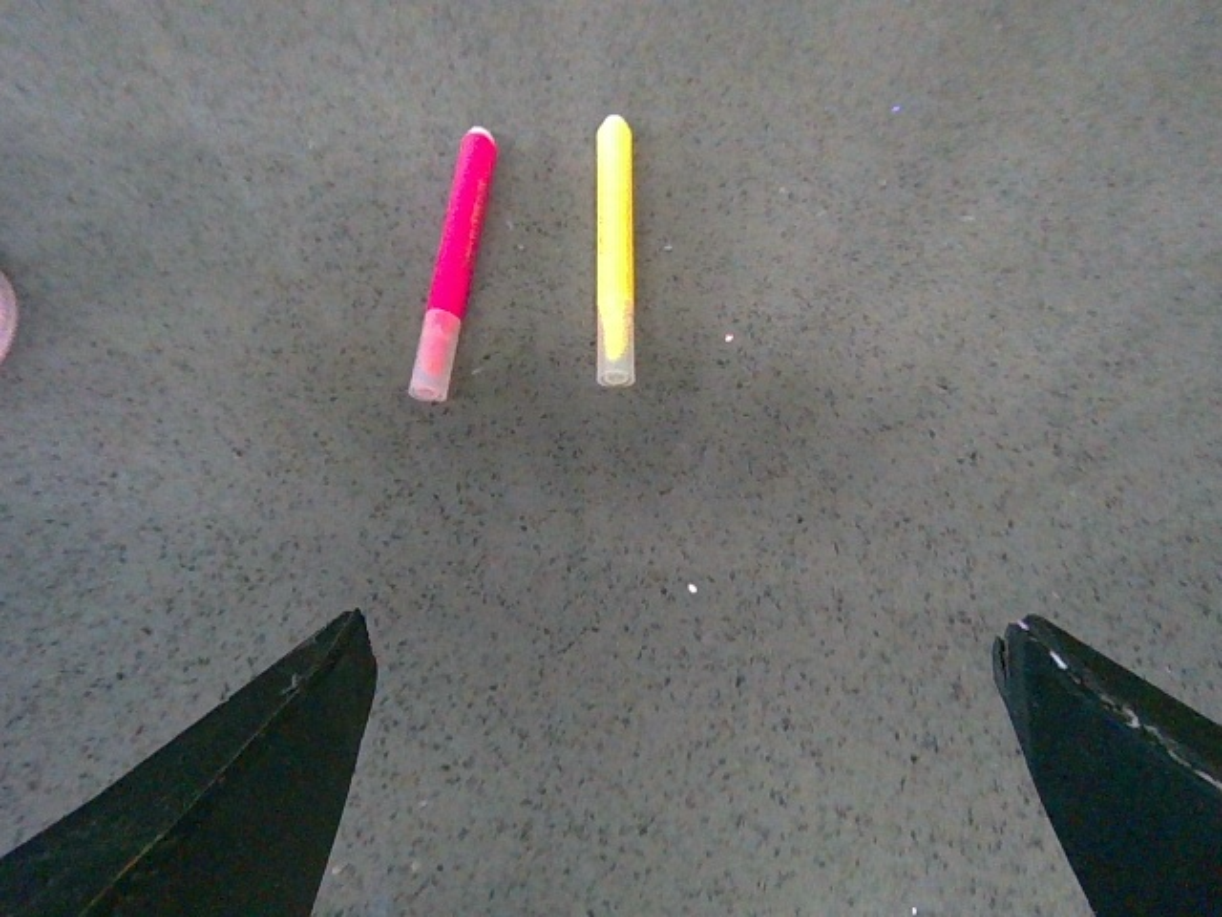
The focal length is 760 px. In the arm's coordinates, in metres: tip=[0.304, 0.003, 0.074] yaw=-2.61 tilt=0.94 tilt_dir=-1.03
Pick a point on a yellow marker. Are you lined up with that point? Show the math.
Yellow marker: at (617, 367)
Where the gripper would land, going straight down: (639, 739)
Error right in the picture ≈ -0.008 m
Error up in the picture ≈ 0.137 m
Picture right, in the arm's axes = (cos(yaw), sin(yaw)) = (cos(-2.61), sin(-2.61)) = (-0.862, -0.507)
Picture up, in the arm's axes = (-sin(yaw), cos(yaw)) = (0.507, -0.862)
Move = error right · picture right + error up · picture up = -0.008 · (-0.862, -0.507) + 0.137 · (0.507, -0.862) = (0.076, -0.114) m
Goal = tip + move = (0.304, 0.003) + (0.076, -0.114) = (0.380, -0.111) m
Distance to move = √(0.076² + (-0.114)²) = 0.137 m
Lined up (within 0.02 m)? 0.137 ≥ 0.02, so no
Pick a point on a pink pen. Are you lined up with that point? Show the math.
Pink pen: at (478, 151)
Where the gripper would land, going straight down: (639, 739)
Error right in the picture ≈ -0.070 m
Error up in the picture ≈ 0.243 m
Picture right, in the arm's axes = (cos(yaw), sin(yaw)) = (cos(-2.61), sin(-2.61)) = (-0.862, -0.507)
Picture up, in the arm's axes = (-sin(yaw), cos(yaw)) = (0.507, -0.862)
Move = error right · picture right + error up · picture up = -0.070 · (-0.862, -0.507) + 0.243 · (0.507, -0.862) = (0.184, -0.174) m
Goal = tip + move = (0.304, 0.003) + (0.184, -0.174) = (0.488, -0.171) m
Distance to move = √(0.184² + (-0.174)²) = 0.253 m
Lined up (within 0.02 m)? 0.253 ≥ 0.02, so no
